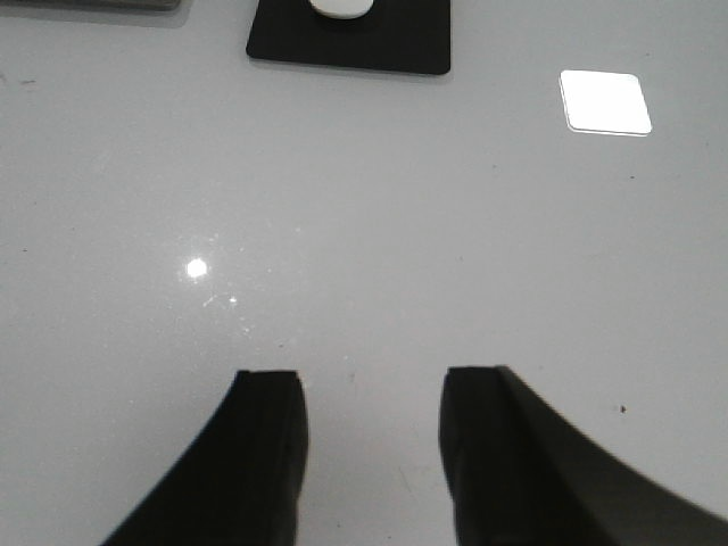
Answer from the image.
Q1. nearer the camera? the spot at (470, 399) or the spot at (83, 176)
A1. It looks like the spot at (470, 399) is nearer.

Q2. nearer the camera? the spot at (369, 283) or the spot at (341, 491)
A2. It looks like the spot at (341, 491) is nearer.

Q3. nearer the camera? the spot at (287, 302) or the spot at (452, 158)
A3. It looks like the spot at (287, 302) is nearer.

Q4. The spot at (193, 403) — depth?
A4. Roughly 303 mm from the viewpoint.

